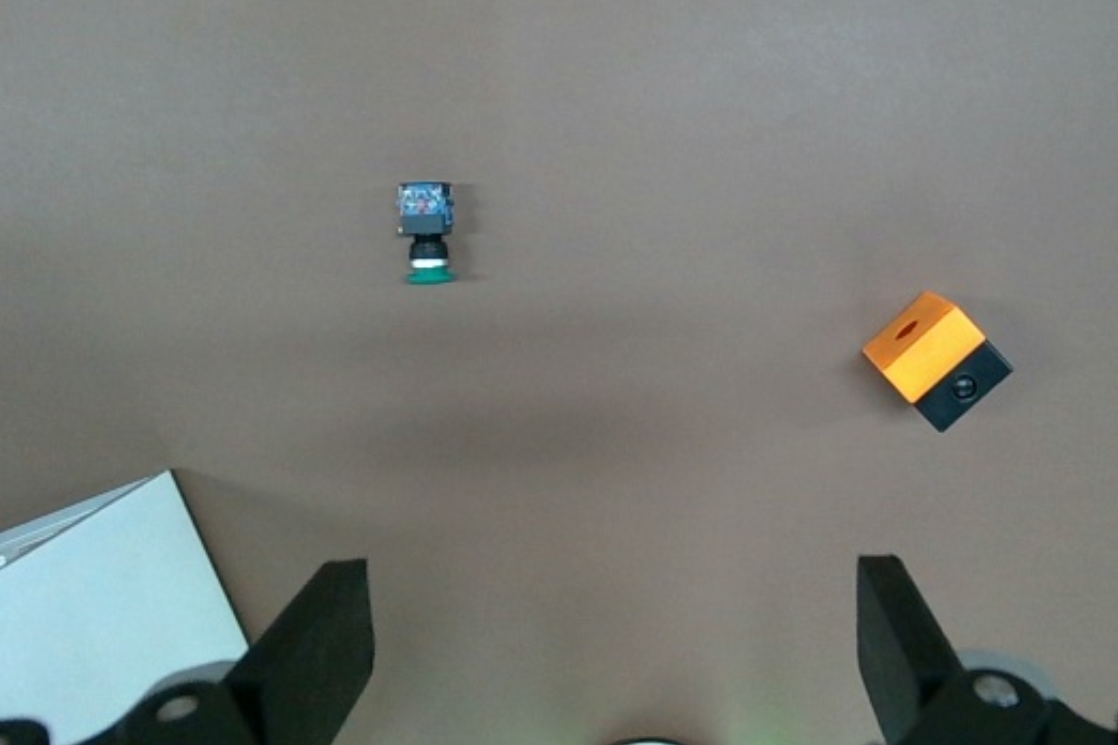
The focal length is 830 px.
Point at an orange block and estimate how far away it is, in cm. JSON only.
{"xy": [932, 332], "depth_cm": 59.5}
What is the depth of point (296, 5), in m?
0.645
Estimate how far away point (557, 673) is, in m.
0.718
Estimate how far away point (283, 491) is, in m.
0.699
